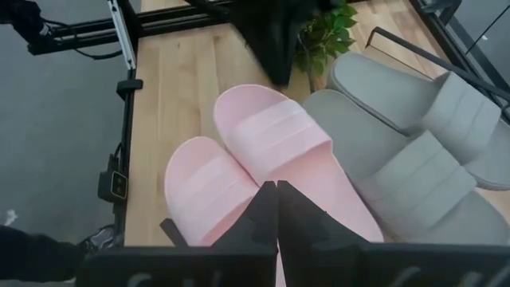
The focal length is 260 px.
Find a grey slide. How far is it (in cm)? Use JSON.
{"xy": [413, 183], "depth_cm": 25.1}
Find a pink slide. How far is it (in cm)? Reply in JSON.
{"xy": [279, 143], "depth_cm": 27.7}
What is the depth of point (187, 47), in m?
0.659
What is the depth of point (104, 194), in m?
0.440
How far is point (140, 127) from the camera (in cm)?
55.8
